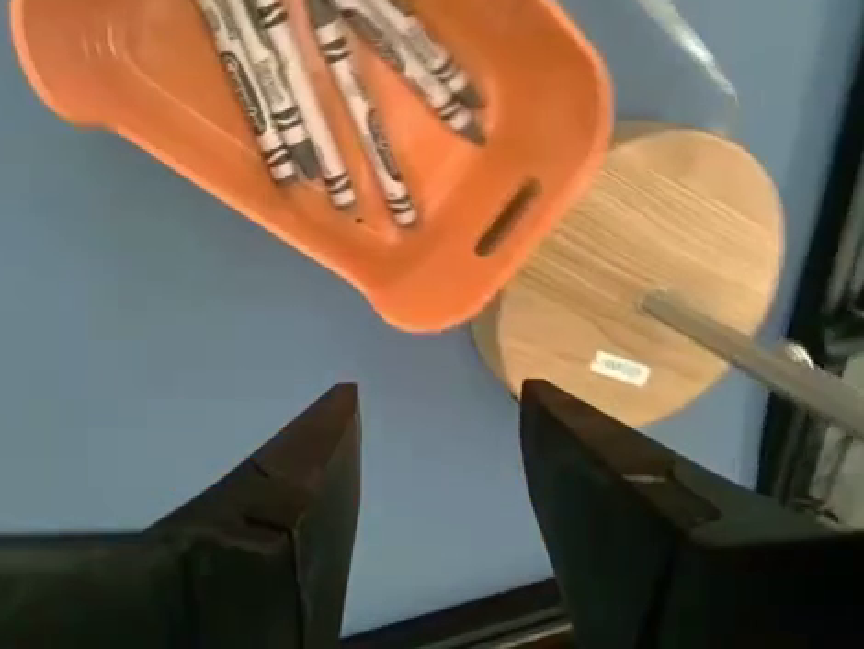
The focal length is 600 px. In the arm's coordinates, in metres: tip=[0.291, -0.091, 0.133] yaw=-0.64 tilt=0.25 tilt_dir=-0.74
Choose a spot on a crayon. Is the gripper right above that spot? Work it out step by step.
Crayon: at (232, 57)
Going straight down, the gripper lands at: (336, 254)
Error right in the picture ≈ -0.030 m
Error up in the picture ≈ 0.064 m
Picture right, in the arm's axes = (cos(yaw), sin(yaw)) = (cos(-0.64), sin(-0.64)) = (0.802, -0.597)
Picture up, in the arm's axes = (-sin(yaw), cos(yaw)) = (0.597, 0.802)
Move = error right · picture right + error up · picture up = -0.030 · (0.802, -0.597) + 0.064 · (0.597, 0.802) = (0.014, 0.069) m
New position = tip + move = (0.291, -0.091) + (0.014, 0.069) = (0.305, -0.022) m
Distance to move = √(0.014² + 0.069²) = 0.070 m
Lined up (within 0.02 m)? 0.070 ≥ 0.02, so no
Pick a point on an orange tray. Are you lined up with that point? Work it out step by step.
Orange tray: at (122, 70)
Going straight down, the gripper lands at: (336, 254)
Error right in the picture ≈ -0.066 m
Error up in the picture ≈ 0.060 m
Picture right, in the arm's axes = (cos(yaw), sin(yaw)) = (cos(-0.64), sin(-0.64)) = (0.802, -0.597)
Picture up, in the arm's axes = (-sin(yaw), cos(yaw)) = (0.597, 0.802)
Move = error right · picture right + error up · picture up = -0.066 · (0.802, -0.597) + 0.060 · (0.597, 0.802) = (-0.017, 0.088) m
New position = tip + move = (0.291, -0.091) + (-0.017, 0.088) = (0.274, -0.003) m
Distance to move = √((-0.017)² + 0.088²) = 0.090 m
Lined up (within 0.02 m)? 0.090 ≥ 0.02, so no
